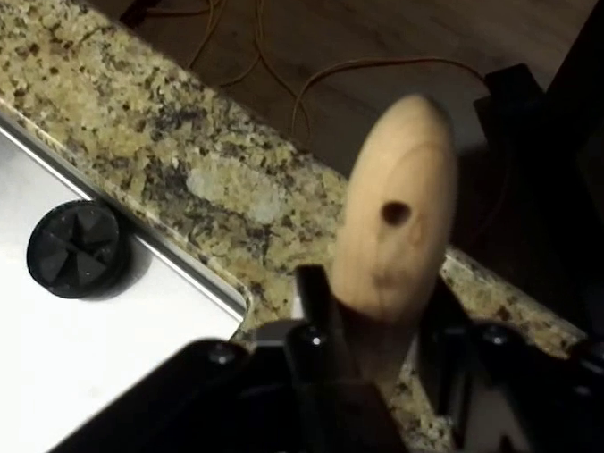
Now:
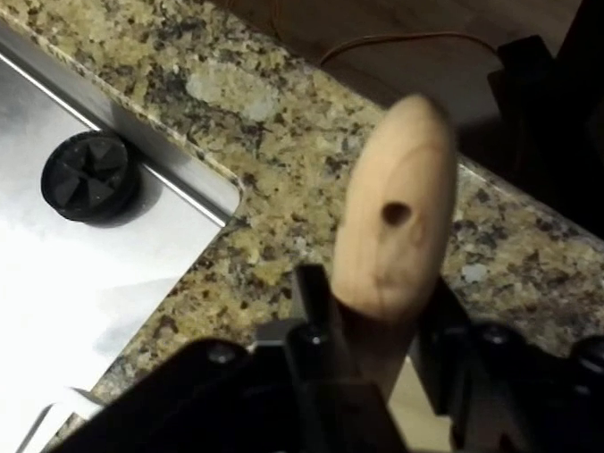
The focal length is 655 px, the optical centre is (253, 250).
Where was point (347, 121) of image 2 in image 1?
hidden
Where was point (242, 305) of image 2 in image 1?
hidden
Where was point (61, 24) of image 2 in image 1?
[50, 108]
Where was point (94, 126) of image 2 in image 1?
[82, 193]
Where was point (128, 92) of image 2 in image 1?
[124, 186]
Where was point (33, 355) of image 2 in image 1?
[19, 438]
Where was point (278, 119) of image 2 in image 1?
[285, 222]
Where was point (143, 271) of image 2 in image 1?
[135, 348]
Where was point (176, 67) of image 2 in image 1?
[175, 160]
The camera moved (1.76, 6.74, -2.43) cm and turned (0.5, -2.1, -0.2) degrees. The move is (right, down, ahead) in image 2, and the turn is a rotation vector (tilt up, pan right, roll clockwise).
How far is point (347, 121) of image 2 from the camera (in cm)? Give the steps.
In image 1: hidden, so can't triangulate
Depth ≈ 39.1 cm
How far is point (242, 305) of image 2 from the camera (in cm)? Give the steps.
In image 1: hidden, so can't triangulate
Depth ≈ 37.4 cm
